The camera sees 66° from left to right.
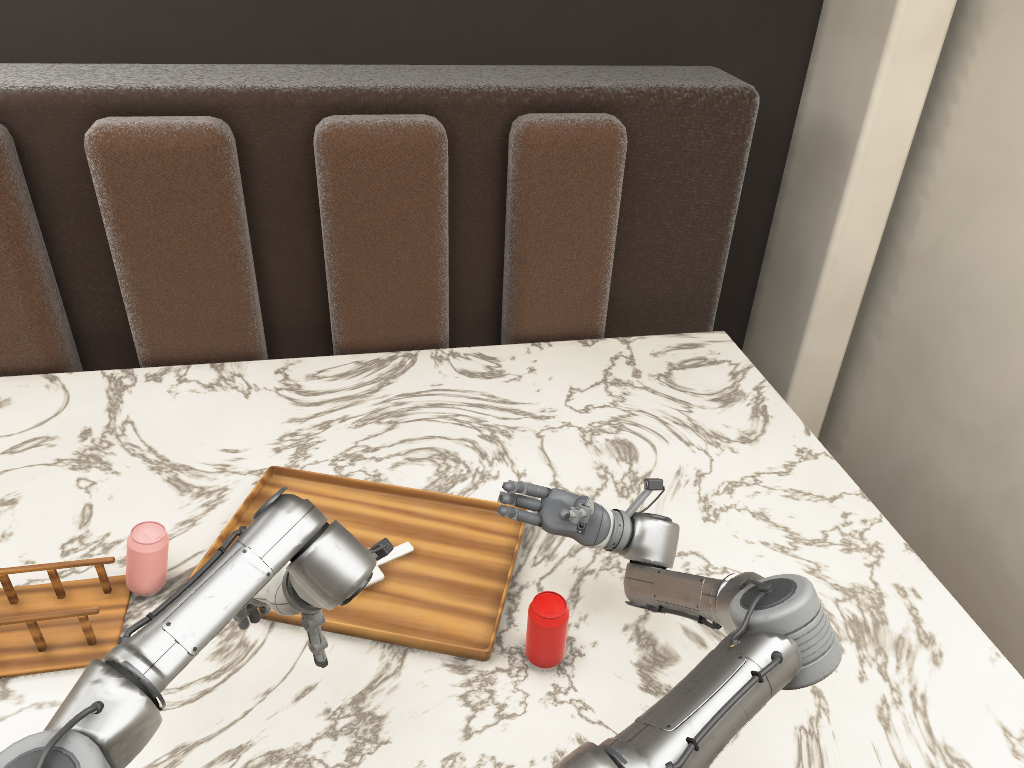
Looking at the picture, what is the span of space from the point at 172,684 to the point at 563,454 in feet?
2.771

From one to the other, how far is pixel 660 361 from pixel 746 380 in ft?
0.709

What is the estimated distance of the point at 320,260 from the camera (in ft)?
6.427

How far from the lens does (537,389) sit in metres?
1.866

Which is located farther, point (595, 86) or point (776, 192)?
point (776, 192)

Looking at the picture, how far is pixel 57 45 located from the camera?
195.9 centimetres

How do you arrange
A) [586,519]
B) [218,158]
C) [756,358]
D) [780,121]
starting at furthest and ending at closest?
[756,358] > [780,121] > [218,158] > [586,519]

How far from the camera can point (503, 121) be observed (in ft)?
6.102

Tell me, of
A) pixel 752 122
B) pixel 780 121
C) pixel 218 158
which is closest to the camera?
pixel 218 158

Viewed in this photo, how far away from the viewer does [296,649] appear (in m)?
1.218

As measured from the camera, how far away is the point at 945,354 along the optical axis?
223.9 cm

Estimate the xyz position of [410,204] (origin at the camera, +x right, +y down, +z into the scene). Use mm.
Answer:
(-234, -414, 1802)

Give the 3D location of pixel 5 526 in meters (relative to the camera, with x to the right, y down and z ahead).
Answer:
(-0.916, 0.258, 1.414)

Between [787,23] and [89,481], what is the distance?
218.7cm

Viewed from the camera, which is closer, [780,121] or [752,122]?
[752,122]

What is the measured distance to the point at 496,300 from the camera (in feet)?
6.949

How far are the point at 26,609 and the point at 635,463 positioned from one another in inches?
44.28

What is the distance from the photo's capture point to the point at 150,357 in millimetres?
1884

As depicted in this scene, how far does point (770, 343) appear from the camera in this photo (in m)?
2.705

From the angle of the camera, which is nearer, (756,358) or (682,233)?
(682,233)

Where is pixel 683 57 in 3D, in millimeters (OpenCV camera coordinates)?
(500, -952, 2280)

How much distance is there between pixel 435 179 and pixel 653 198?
0.604 m

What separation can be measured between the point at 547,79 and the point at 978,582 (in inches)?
70.76
